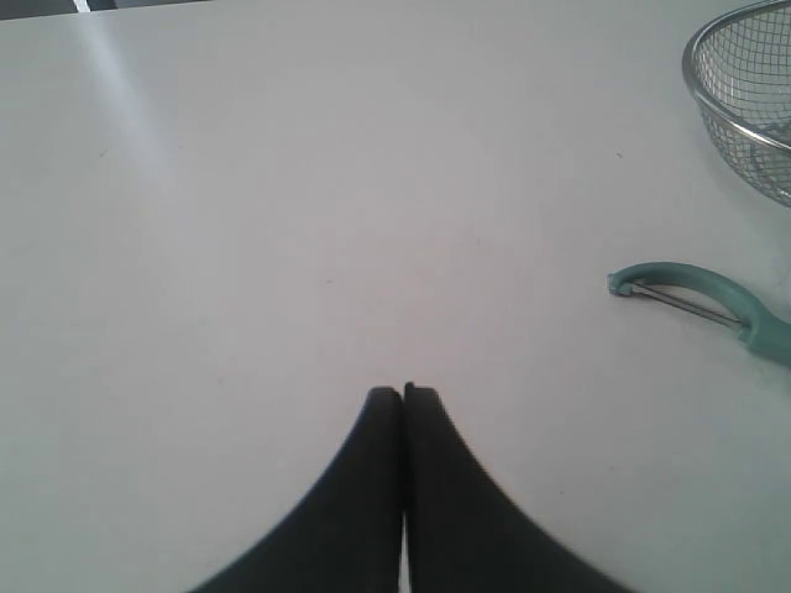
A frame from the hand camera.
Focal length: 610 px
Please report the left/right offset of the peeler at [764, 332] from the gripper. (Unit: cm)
Maybe 17 centimeters to the right.
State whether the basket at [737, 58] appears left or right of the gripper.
Right, that's it.
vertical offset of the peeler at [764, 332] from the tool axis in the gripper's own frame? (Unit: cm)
The gripper should go 5 centimeters down.
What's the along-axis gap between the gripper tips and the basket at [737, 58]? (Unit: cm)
I'd say 31 centimeters.
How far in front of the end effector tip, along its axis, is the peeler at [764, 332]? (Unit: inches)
6 inches ahead.
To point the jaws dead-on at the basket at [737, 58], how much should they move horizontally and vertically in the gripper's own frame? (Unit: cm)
Shift 22 centimeters to the right and 6 centimeters up.
